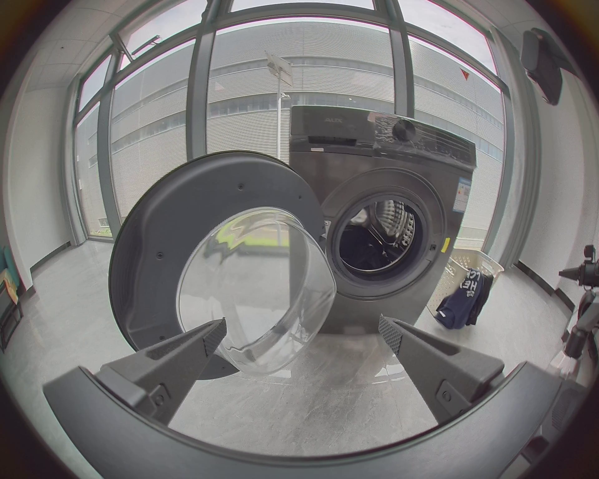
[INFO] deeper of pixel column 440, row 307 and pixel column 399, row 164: pixel column 440, row 307
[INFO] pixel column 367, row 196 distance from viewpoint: 16 inches
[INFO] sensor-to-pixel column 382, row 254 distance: 25 inches
